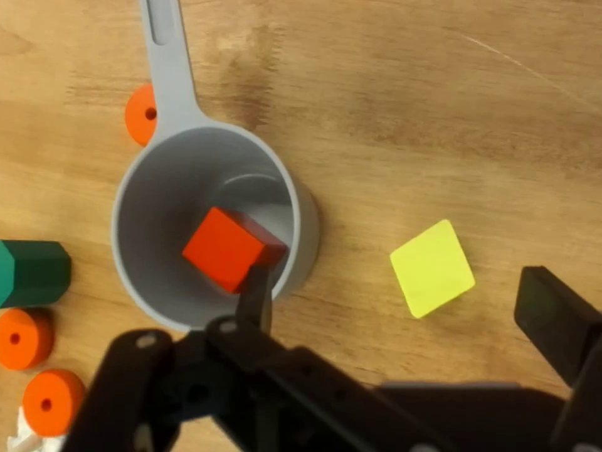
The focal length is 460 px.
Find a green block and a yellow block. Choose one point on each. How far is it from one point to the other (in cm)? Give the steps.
Green block: pixel (17, 274), depth ≈ 24.0 cm
Yellow block: pixel (433, 269), depth ≈ 18.7 cm
Difference across the image ≈ 20.2 cm
Depth difference = 24.0 − 18.7 = 5.3 cm
Distance = √(difference across the image² + depth difference²) = √(20.2² + 5.3²) = 20.9 cm
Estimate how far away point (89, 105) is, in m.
0.279
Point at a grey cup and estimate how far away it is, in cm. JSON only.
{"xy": [307, 235], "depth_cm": 19.4}
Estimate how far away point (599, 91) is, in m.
0.204
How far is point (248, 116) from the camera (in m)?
0.250
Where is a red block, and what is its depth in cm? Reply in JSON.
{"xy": [223, 250], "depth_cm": 21.0}
